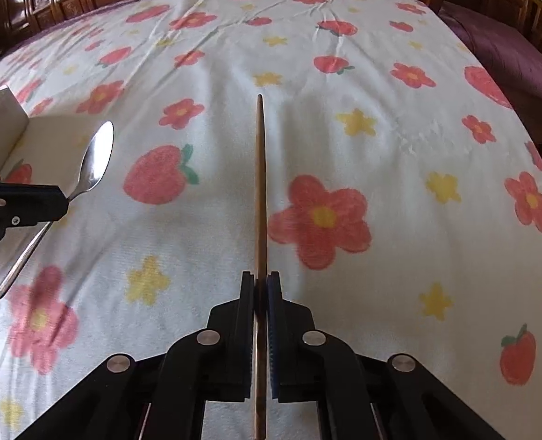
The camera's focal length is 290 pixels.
Query: Next, the distance between pixel (x=120, y=244) and the flowered tablecloth at (x=355, y=92).
Result: 20.3 cm
Query: Next, the distance between the table at (x=215, y=238) and pixel (x=424, y=218).
Result: 11.9 cm
Query: Next, the distance between pixel (x=135, y=41) and the single wooden chopstick at (x=260, y=176).
Result: 30.8 cm
Query: Next, the distance between pixel (x=300, y=209) and pixel (x=46, y=233).
Result: 17.4 cm
Query: Next, the distance between pixel (x=245, y=311) and pixel (x=461, y=225).
Result: 13.8 cm
